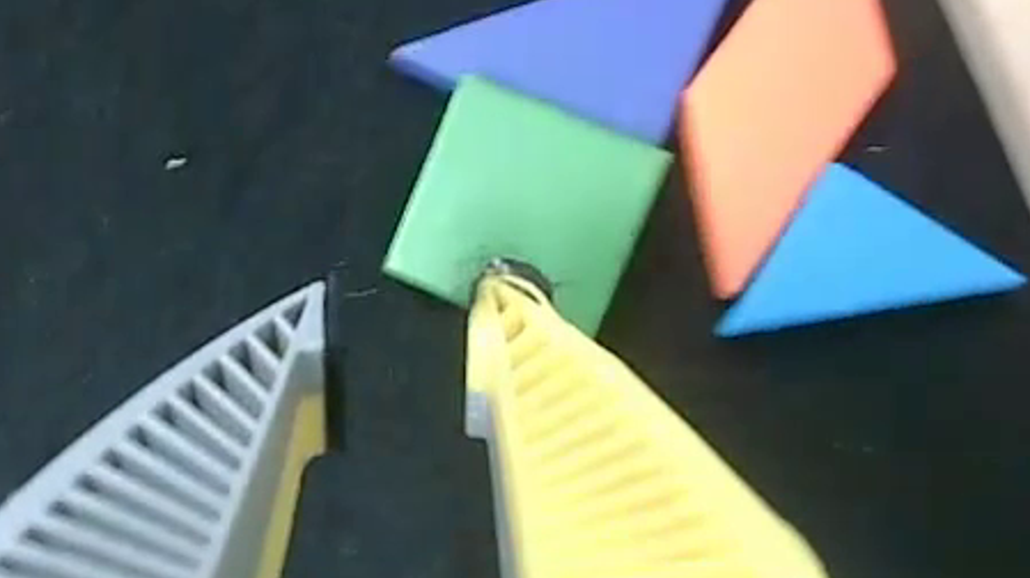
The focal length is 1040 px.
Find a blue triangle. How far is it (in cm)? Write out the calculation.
Location: (849, 262)
Endpoints: (848, 168), (872, 311)
Span in the image = √((872 − 848)² + (311 − 168)²) = 145 px
Actual span ≈ 2.2 cm
Depth = focal length × actual span ÷ span in the image = 1040 × 2.2 ÷ 145 = 15.8 cm
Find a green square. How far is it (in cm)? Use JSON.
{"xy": [531, 205], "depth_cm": 15.9}
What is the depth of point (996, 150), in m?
0.171
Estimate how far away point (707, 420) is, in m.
0.162
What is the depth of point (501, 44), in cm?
17.3
